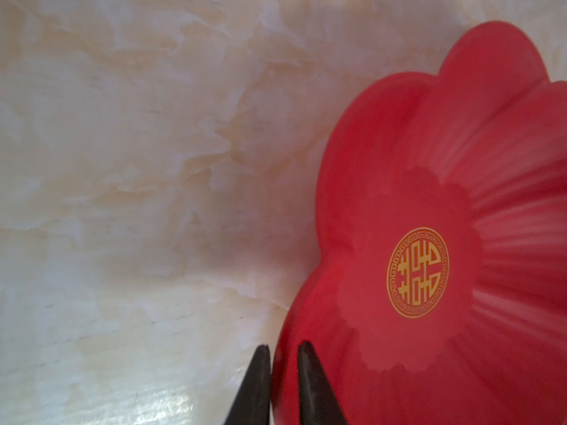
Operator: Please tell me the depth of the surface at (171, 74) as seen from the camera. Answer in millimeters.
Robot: About 114 millimeters.
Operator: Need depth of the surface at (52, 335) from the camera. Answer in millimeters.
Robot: About 105 millimeters.
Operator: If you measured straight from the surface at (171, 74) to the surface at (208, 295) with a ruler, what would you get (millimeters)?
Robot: About 96 millimeters.
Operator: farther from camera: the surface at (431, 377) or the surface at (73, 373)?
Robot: The surface at (431, 377).
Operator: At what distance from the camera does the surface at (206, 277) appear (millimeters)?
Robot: About 126 millimeters.
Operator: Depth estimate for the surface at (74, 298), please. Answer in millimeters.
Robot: About 107 millimeters.
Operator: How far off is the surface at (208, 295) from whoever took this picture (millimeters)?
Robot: About 127 millimeters.
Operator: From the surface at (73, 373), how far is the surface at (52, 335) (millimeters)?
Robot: About 18 millimeters.
